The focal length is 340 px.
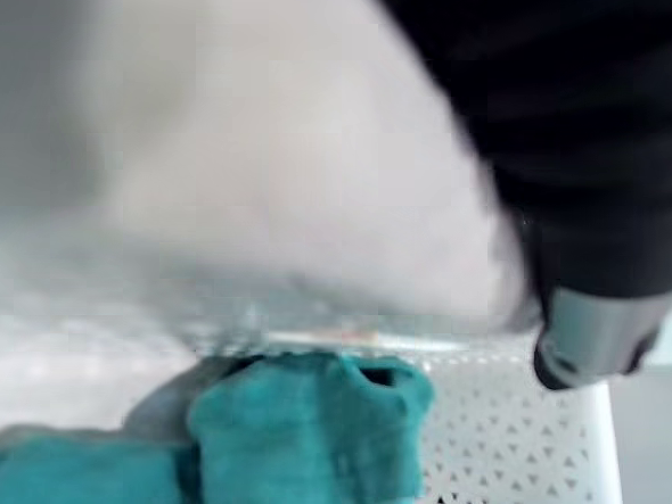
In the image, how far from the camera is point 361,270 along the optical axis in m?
0.066

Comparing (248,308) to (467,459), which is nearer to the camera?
(248,308)

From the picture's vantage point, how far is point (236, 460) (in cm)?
9.3

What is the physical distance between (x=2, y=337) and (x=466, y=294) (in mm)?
112

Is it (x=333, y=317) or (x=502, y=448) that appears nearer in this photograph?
(x=333, y=317)

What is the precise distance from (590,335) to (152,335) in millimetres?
113

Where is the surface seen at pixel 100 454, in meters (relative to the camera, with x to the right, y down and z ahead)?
(-0.060, 0.052, 0.087)

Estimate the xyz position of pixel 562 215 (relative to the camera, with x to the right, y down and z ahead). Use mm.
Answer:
(40, -6, 60)

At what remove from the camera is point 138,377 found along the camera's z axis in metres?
0.112

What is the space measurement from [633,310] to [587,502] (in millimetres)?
125

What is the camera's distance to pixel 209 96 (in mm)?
45

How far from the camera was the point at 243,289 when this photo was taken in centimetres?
6.6

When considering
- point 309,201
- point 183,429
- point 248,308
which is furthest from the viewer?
point 183,429

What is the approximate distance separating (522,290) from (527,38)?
62 mm

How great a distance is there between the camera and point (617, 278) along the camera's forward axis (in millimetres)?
65

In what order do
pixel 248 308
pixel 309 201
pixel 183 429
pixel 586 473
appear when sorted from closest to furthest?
pixel 309 201 < pixel 248 308 < pixel 183 429 < pixel 586 473

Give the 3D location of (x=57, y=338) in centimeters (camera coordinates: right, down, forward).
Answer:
(-7.2, 2.3, 9.1)

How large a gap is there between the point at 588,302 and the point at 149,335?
0.108 metres

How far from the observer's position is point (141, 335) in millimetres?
91

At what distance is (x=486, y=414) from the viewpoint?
16.9 centimetres

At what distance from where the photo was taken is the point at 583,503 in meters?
0.139

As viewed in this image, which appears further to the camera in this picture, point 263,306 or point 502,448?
point 502,448
